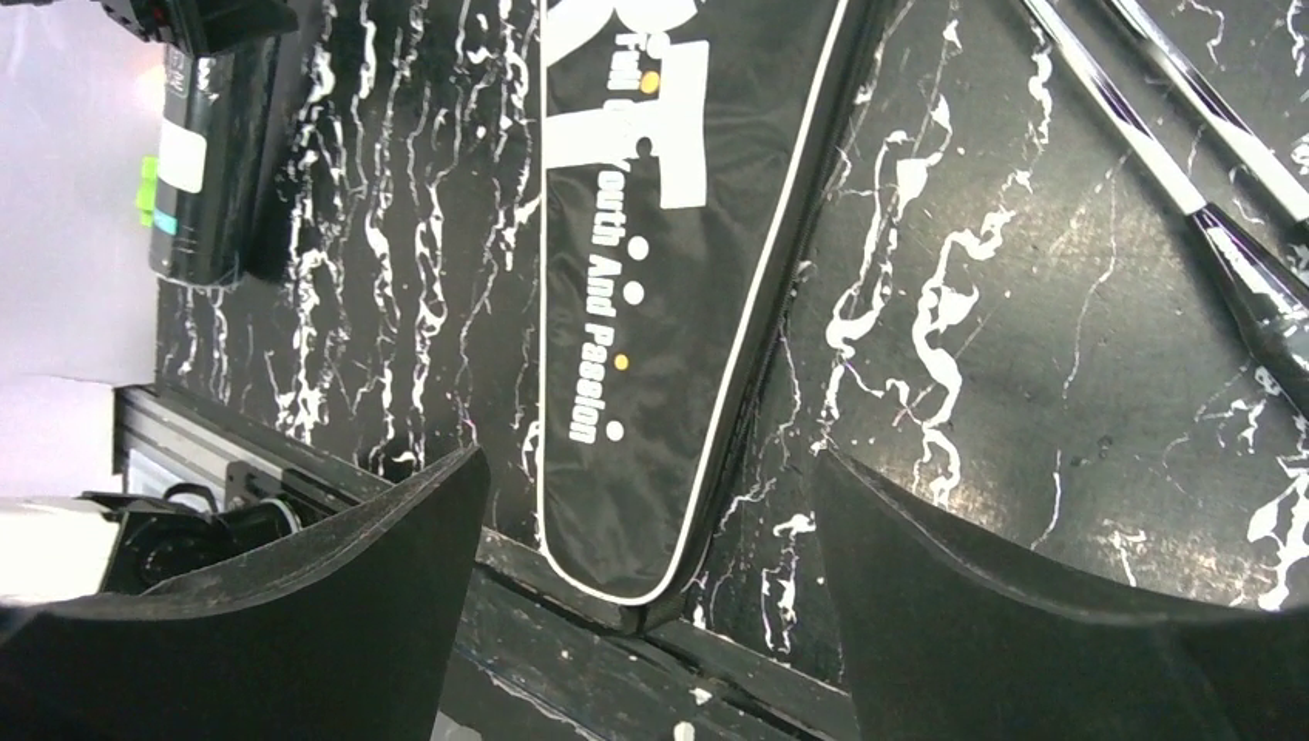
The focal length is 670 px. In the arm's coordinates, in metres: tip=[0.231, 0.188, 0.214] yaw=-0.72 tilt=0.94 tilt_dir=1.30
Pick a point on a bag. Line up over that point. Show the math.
Bag: at (696, 93)
Going straight down, the gripper lands at: (865, 402)
Gap right in the picture: about -0.081 m
Gap up in the picture: about 0.153 m
Picture right, in the arm's axes = (cos(yaw), sin(yaw)) = (cos(-0.72), sin(-0.72)) = (0.752, -0.659)
Picture up, in the arm's axes = (-sin(yaw), cos(yaw)) = (0.659, 0.752)
Move = gap right * picture right + gap up * picture up = -0.081 * (0.752, -0.659) + 0.153 * (0.659, 0.752) = (0.040, 0.168) m
Target = tip + move = (0.231, 0.188) + (0.040, 0.168) = (0.271, 0.356) m
Length of the move = sqrt(0.040^2 + 0.168^2) = 0.173 m
Already lined up (within 0.02 m)? 0.173 >= 0.02, so no
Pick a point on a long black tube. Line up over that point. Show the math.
Long black tube: at (1266, 294)
Going straight down, the gripper lands at: (865, 402)
Gap right in the picture: about 0.140 m
Gap up in the picture: about 0.045 m
Picture right, in the arm's axes = (cos(yaw), sin(yaw)) = (cos(-0.72), sin(-0.72)) = (0.752, -0.659)
Picture up, in the arm's axes = (-sin(yaw), cos(yaw)) = (0.659, 0.752)
Move = gap right * picture right + gap up * picture up = 0.140 * (0.752, -0.659) + 0.045 * (0.659, 0.752) = (0.135, -0.058) m
Target = tip + move = (0.231, 0.188) + (0.135, -0.058) = (0.366, 0.130) m
Length of the move = sqrt(0.135^2 + (-0.058)^2) = 0.147 m
Already lined up (within 0.02 m)? 0.147 >= 0.02, so no
